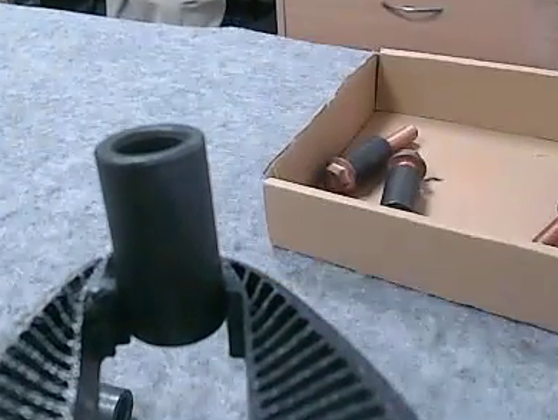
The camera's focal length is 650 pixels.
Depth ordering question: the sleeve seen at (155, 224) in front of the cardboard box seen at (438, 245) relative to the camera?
yes
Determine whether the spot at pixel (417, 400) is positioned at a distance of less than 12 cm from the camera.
no
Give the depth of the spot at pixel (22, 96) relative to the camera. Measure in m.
roughly 0.457 m
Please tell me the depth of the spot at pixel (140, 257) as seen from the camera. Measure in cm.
roughly 11.5 cm
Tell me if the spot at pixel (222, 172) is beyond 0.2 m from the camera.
yes
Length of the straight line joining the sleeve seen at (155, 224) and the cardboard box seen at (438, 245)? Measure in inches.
roughly 7.0 in
